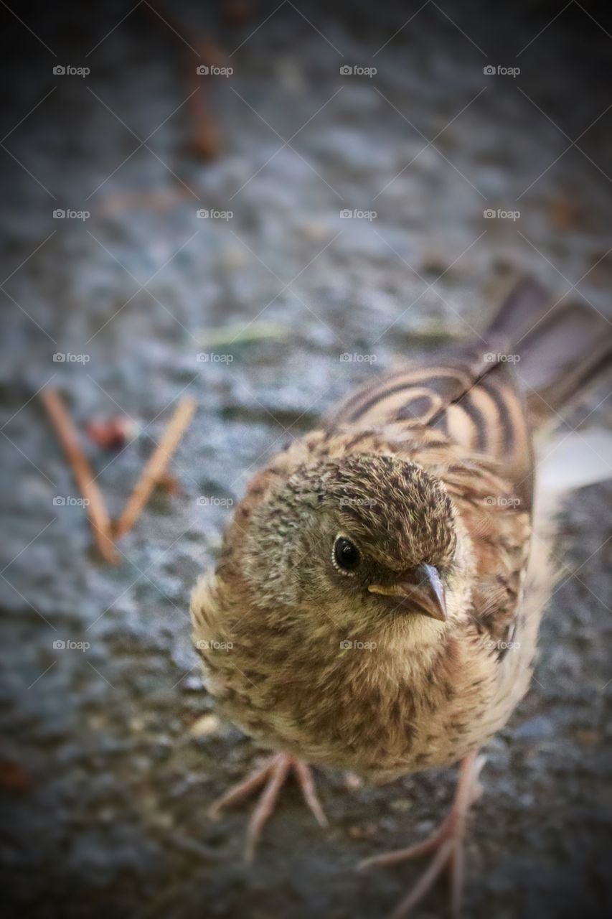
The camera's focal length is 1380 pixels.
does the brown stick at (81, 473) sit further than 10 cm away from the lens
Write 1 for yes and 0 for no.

1

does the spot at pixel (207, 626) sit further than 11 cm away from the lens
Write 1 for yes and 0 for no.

1

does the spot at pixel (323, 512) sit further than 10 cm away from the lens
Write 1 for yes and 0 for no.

1

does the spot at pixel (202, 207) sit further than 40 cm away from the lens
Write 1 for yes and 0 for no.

0

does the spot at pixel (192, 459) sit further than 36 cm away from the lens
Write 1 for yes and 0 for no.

0

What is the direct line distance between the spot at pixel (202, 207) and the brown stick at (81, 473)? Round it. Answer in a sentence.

The straight-line distance between the spot at pixel (202, 207) and the brown stick at (81, 473) is 6 cm.

